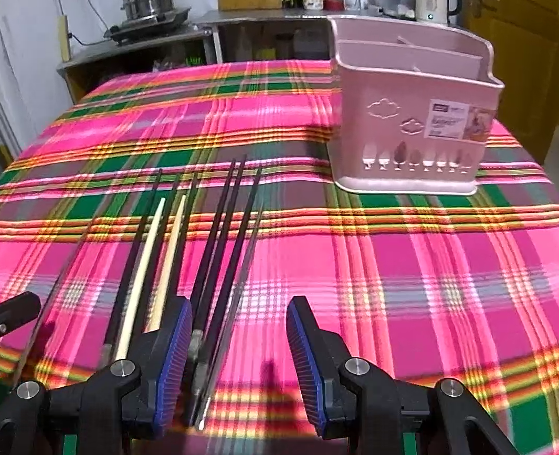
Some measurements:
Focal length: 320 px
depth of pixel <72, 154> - 14.2 inches
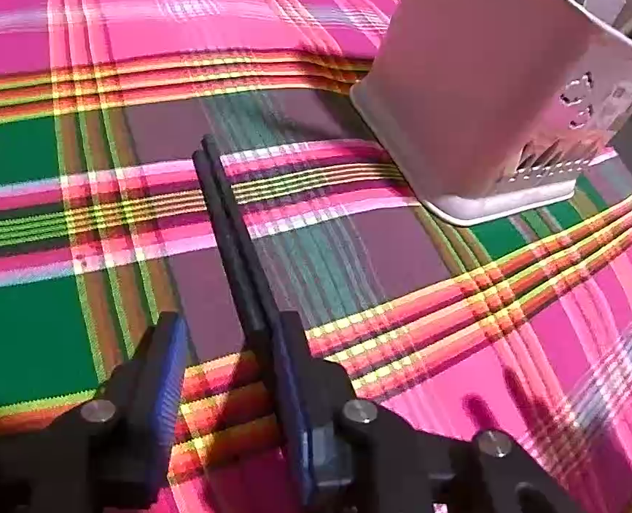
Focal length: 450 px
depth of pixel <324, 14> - 10.8 inches
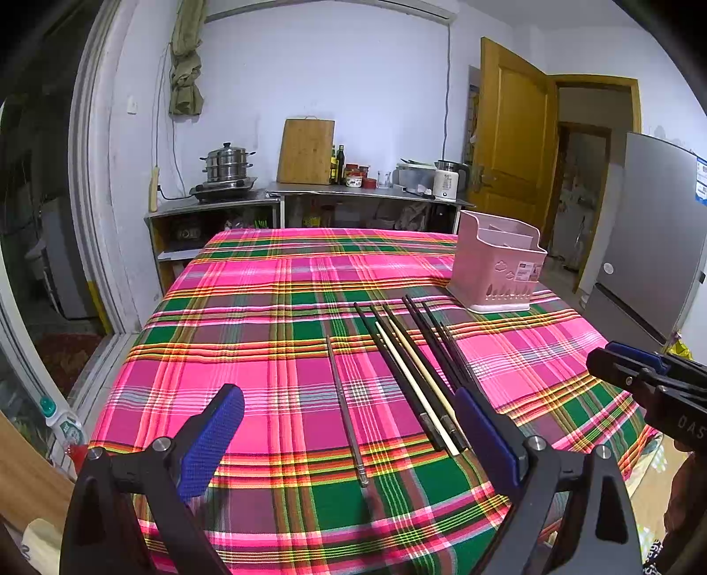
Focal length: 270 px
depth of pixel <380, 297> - 16.0 inches
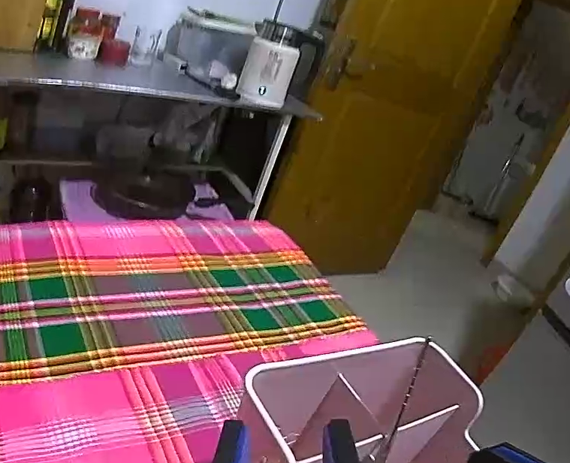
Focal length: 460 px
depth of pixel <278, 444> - 7.1 inches
